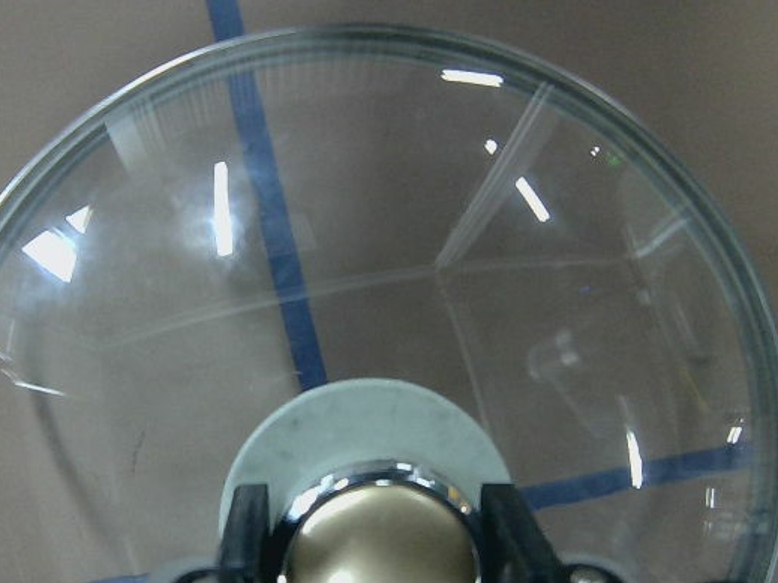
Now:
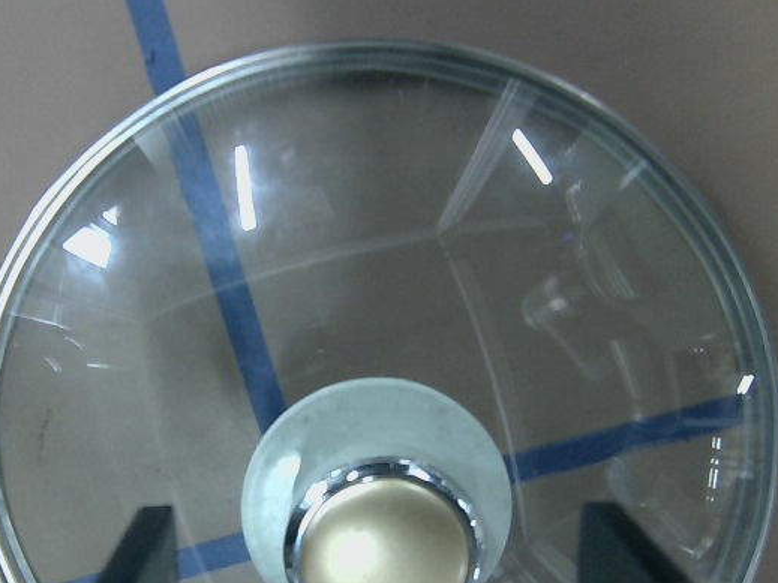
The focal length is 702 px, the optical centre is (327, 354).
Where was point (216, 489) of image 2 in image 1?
hidden
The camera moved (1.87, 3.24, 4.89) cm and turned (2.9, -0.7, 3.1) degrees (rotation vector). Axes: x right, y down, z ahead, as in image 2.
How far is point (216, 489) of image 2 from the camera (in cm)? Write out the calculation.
Same point in image 1: hidden, so can't triangulate
Estimated depth ≈ 21.3 cm
